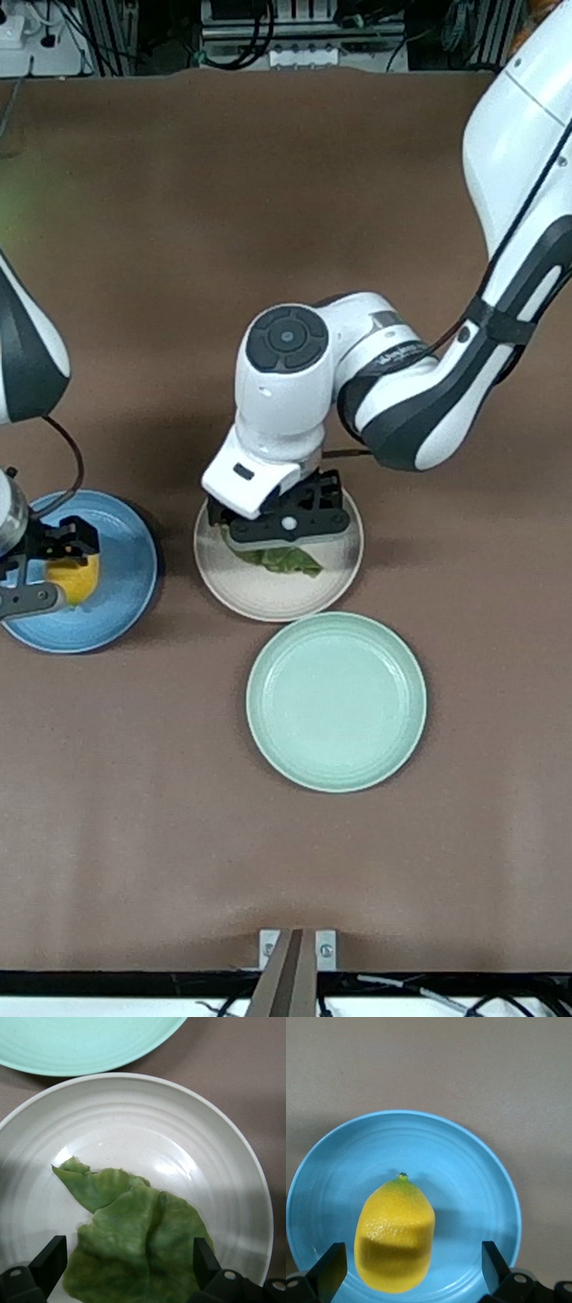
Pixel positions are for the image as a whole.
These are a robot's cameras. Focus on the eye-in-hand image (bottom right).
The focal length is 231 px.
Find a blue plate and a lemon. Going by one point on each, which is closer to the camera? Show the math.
Blue plate: at (476, 1178), depth: about 19.5 cm
Lemon: at (395, 1234), depth: about 15.4 cm
Comparison: 15.4 < 19.5
Closer to the camera: lemon
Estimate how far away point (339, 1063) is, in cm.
20.0
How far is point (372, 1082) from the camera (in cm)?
20.1
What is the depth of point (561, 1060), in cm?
19.0
